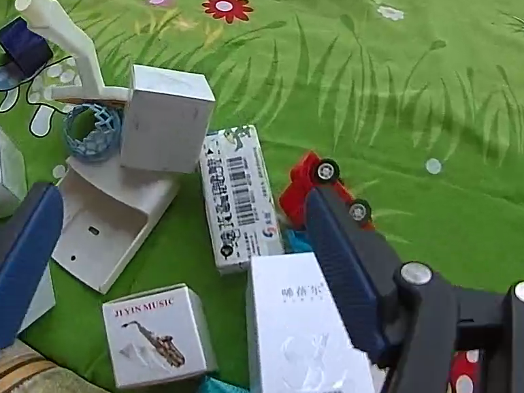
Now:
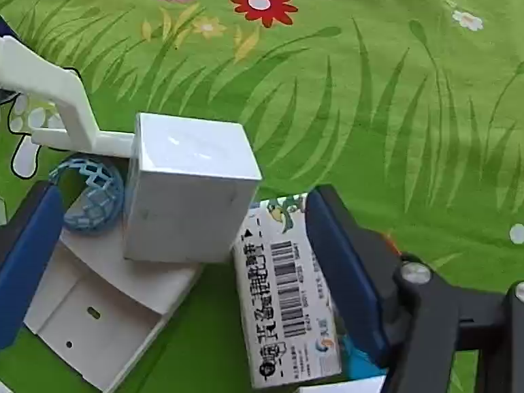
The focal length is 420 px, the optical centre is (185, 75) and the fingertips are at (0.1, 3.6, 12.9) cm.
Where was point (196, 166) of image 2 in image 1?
[172, 90]
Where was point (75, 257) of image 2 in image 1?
[82, 182]
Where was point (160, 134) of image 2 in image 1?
[148, 77]
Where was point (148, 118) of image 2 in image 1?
[140, 69]
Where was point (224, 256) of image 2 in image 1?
[193, 167]
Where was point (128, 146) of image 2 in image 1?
[125, 93]
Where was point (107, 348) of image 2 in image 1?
[103, 256]
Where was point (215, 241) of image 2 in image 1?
[185, 154]
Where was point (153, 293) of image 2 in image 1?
[141, 198]
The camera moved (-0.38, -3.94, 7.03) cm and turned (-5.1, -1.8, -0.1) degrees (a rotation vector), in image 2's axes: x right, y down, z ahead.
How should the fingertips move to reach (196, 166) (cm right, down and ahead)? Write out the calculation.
Same point in image 1: (172, 90)
Lens distortion: small
Corrected for the turn = (172, 90) rotated by (5.1, 1.8, 0.1) degrees = (185, 53)
Shift in y = 53 - 166 = -113 px
Pixels from centre = 53 - 75 = -22 px
Depth = (focal length * move down - pixels from centre * move ahead) / shift = (420 * (-3.94) - (-22) * 7.03) / (-113) = (-1654.8 - (-154.66)) / (-113) = -1500.14 / (-113) = 13.3 cm
Right of the camera = (x - centre x) * depth / focal length = (196 - 185) * 13.3 / 420 = 0.3 cm
Down from the camera = (y - centre y) * depth / focal length = (166 - 75) * 13.3 / 420 = 2.9 cm
From the fingertips = (right, down, depth) - fingertips = (0.3, 2.9, 13.3) - (0.1, 3.6, 12.9) = (0.2, -0.7, 0.4) cm
Is that point where the fingertips would close? maybe
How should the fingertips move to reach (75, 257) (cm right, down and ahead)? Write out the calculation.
Same point in image 1: (82, 182)
Lens distortion: too large to triangulate
Estimated depth ≈ 17.3 cm
Right of the camera ≈ -5.0 cm
Down from the camera ≈ 8.3 cm
From the fingertips = (right, down, depth) - fingertips = (-5.0, 8.3, 17.3) - (0.1, 3.6, 12.9) = (-5.1, 4.7, 4.4) cm
Is that point where the fingertips would close? no
